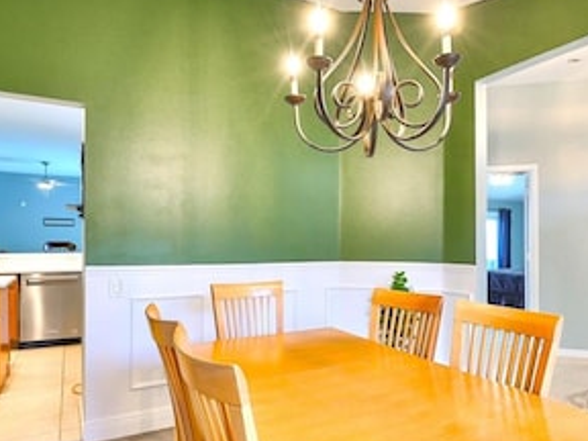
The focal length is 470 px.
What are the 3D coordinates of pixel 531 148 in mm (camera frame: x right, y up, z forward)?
(2629, 796, 5101)

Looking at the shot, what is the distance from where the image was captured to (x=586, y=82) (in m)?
4.95

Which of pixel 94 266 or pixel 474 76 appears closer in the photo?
pixel 94 266

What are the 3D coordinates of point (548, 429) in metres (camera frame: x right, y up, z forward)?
(0.67, -0.55, 1.23)

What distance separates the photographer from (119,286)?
2.90m

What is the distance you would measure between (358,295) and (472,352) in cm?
174

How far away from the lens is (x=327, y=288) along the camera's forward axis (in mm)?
3608

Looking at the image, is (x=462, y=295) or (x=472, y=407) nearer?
(x=472, y=407)

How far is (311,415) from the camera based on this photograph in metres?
1.33

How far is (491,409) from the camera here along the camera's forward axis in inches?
53.9

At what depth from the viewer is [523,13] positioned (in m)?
3.07

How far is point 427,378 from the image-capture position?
165 centimetres

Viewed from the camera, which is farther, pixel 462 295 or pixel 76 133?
pixel 76 133

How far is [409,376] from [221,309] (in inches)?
45.9

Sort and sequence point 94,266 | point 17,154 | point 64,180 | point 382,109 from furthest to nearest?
point 64,180, point 17,154, point 94,266, point 382,109

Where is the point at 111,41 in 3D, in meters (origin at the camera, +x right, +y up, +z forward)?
(-1.10, 1.09, 2.89)

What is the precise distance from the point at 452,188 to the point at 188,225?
1.94 metres

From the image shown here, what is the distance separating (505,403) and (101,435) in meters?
2.36

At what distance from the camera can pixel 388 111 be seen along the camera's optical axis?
1813 millimetres

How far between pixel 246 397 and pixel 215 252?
7.75ft

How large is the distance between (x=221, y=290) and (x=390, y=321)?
2.97ft

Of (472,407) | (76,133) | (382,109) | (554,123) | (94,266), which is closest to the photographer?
(472,407)

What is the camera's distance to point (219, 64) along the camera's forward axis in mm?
3208
